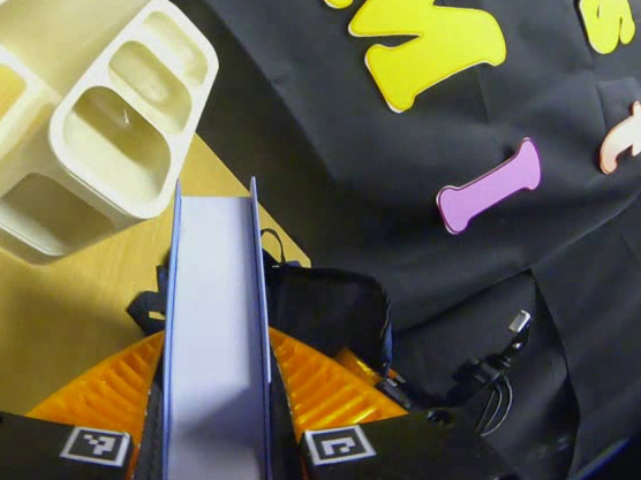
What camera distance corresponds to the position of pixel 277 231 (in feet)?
2.636

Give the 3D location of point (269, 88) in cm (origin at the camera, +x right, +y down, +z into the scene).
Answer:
(-7.8, -29.5, 57.2)

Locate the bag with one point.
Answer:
[325,307]

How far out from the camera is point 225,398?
0.109m

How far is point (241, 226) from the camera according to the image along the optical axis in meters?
0.154

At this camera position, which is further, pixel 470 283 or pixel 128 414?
pixel 470 283

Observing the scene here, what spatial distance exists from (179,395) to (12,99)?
36.2 cm

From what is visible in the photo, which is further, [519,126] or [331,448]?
[519,126]

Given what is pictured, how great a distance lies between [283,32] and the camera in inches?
19.82

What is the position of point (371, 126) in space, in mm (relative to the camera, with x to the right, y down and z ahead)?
(106, -238, 661)

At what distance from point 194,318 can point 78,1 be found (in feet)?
1.140

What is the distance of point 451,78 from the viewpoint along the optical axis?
23.90 inches

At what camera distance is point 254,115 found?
1.999ft

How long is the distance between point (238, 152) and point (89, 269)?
1.429 feet

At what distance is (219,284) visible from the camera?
13.6cm

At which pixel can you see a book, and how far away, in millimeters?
[216, 342], 122 millimeters

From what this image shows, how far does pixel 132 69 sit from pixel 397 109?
0.520m

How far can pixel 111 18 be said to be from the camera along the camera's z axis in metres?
0.243

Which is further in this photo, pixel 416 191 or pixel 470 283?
pixel 470 283
